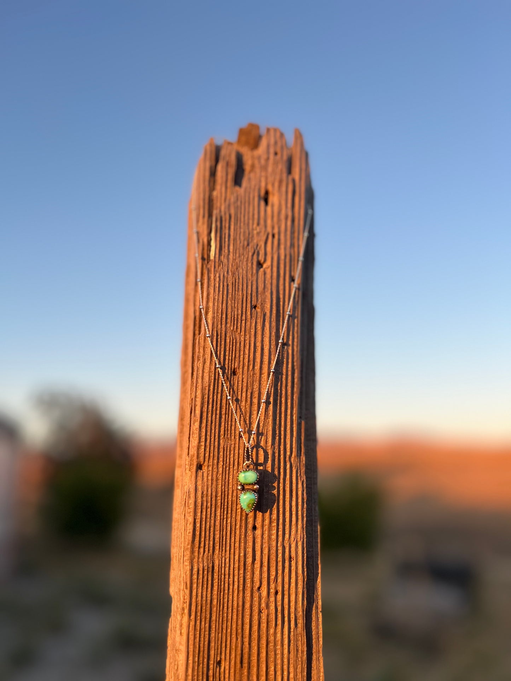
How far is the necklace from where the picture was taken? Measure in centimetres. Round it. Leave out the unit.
48
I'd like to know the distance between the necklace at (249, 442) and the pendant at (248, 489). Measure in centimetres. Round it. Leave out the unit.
3
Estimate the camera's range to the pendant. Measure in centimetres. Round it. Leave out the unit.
46
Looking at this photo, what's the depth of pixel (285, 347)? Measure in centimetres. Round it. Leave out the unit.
50
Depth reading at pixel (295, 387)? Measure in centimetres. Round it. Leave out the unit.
50
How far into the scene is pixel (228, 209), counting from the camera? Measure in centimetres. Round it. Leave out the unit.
51
